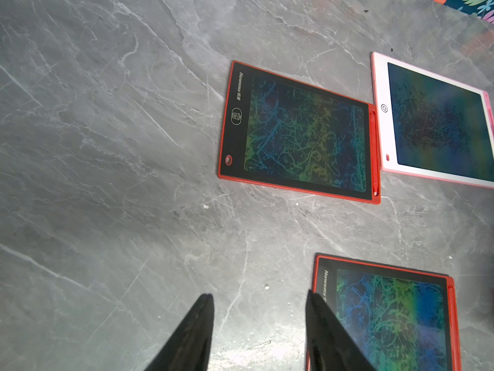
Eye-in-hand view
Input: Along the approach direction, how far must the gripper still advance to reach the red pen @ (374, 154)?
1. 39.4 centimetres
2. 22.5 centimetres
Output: 2
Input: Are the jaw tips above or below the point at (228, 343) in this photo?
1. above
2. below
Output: 1
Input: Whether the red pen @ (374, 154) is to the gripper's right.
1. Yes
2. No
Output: 1
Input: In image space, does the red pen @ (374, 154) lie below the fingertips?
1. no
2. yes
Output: 1
